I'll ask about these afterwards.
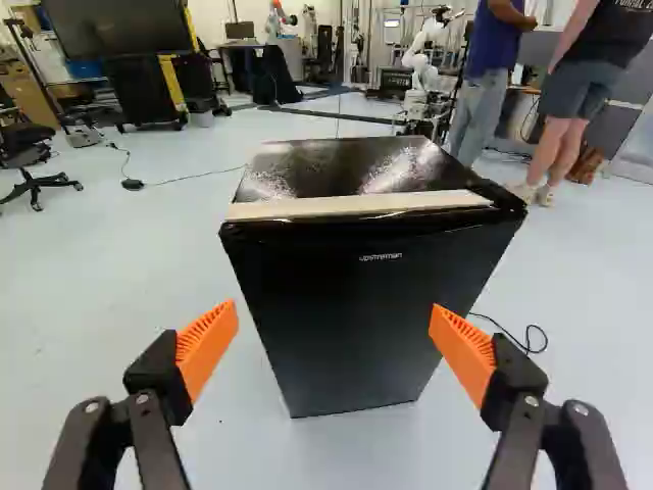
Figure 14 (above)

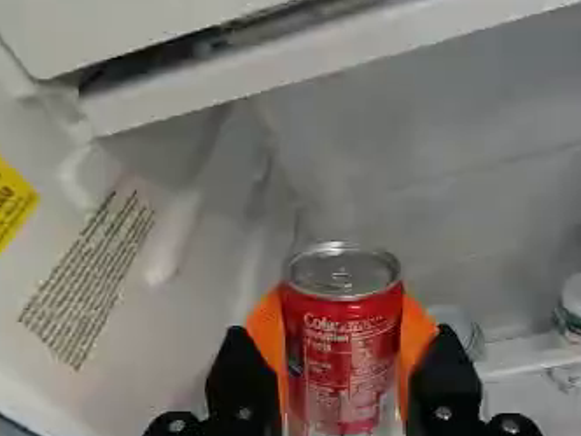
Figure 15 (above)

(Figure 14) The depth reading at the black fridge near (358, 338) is 0.55 m.
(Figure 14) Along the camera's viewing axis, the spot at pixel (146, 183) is 2.32 m out.
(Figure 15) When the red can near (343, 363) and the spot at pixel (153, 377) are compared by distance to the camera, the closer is the red can near (343, 363).
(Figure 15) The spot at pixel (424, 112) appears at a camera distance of 0.44 m.
